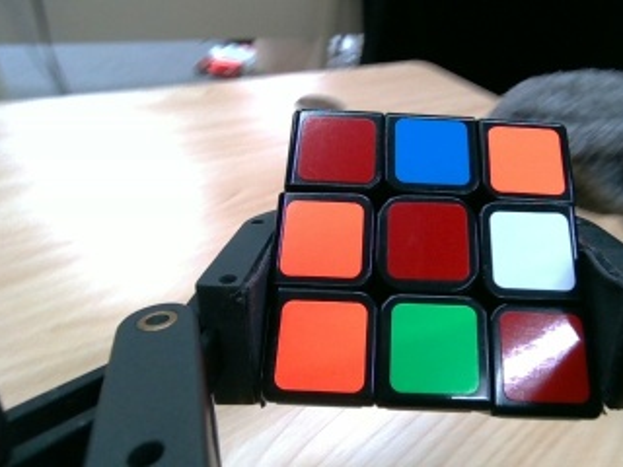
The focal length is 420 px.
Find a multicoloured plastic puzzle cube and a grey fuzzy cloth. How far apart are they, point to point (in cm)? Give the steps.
Multicoloured plastic puzzle cube: pixel (427, 316), depth ≈ 8.2 cm
Grey fuzzy cloth: pixel (622, 111), depth ≈ 20.5 cm
Gap in the image plane ≈ 13.5 cm
Depth gap = 20.5 - 8.2 = 12.3 cm
Straight-line distance = √(gap in the image plane² + depth gap²) = √(13.5² + 12.3²) = 18.3 cm
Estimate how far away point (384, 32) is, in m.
1.387
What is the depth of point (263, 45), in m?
1.974
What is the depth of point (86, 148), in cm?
29.8
